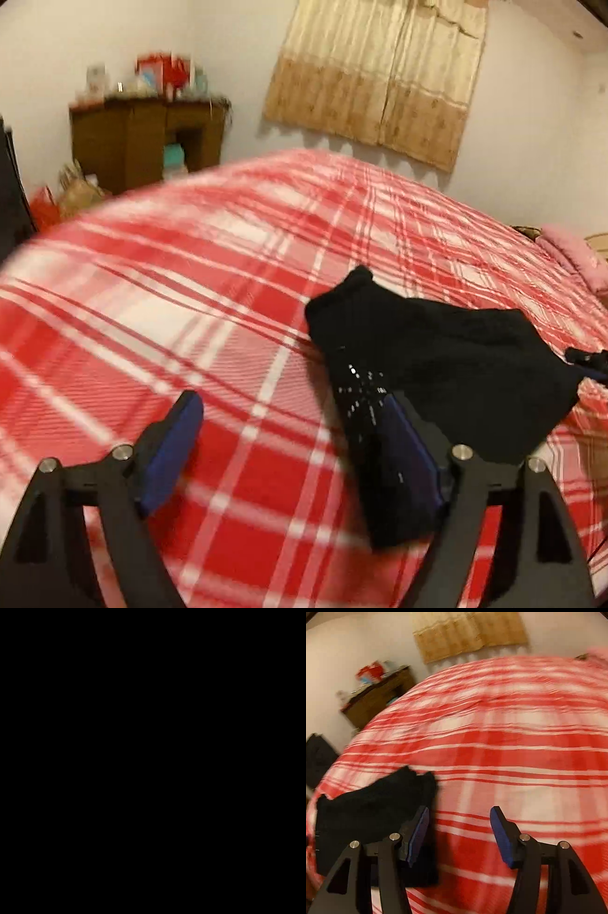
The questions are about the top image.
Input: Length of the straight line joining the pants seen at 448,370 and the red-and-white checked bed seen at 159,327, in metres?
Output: roughly 0.189 m
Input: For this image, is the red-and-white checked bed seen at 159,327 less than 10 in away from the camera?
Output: yes
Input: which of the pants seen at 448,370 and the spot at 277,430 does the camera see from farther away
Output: the pants seen at 448,370
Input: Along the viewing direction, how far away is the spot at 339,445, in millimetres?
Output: roughly 143 mm
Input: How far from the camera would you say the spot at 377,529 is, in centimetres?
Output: roughly 10.1 cm
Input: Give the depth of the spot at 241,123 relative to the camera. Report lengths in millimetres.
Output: roughly 1994 mm
